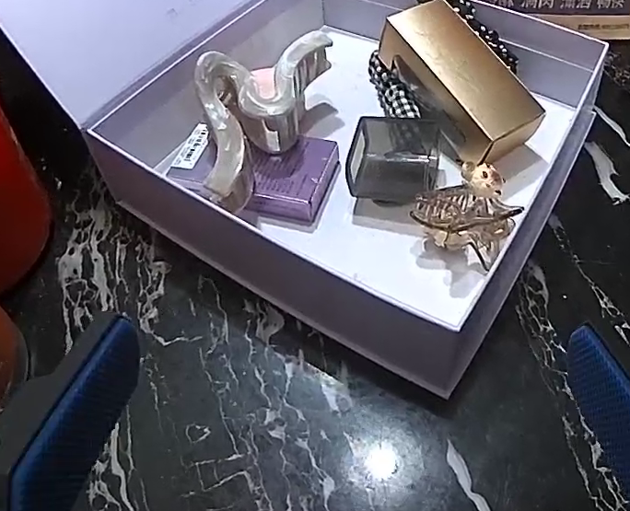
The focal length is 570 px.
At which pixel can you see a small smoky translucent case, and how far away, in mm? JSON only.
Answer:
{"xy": [393, 160], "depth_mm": 281}

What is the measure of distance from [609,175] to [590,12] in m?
0.150

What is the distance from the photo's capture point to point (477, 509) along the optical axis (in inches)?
8.32

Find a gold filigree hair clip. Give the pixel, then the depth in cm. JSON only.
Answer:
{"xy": [462, 215], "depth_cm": 26.3}

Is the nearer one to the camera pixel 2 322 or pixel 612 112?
pixel 2 322

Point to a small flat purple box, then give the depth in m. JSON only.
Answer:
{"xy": [297, 183], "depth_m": 0.301}

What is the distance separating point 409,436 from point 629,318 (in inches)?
4.88

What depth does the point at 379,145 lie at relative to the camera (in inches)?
11.22

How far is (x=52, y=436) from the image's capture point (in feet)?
0.262

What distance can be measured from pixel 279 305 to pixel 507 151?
153mm

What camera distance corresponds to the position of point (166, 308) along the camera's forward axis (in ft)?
0.939

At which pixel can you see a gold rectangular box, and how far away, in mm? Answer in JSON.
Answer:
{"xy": [462, 82], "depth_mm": 291}

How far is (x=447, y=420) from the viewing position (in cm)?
23.6

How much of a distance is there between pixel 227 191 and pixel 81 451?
193 millimetres

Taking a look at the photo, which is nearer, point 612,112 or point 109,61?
point 109,61

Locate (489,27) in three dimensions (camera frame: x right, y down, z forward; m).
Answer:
(0.114, -0.147, 0.336)

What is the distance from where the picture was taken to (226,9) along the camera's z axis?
33.5cm

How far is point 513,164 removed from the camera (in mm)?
313

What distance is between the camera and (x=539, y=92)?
34.5 cm

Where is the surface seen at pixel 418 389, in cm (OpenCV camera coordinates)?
(4.5, 6.1, 24.7)

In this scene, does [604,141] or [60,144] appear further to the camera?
[60,144]
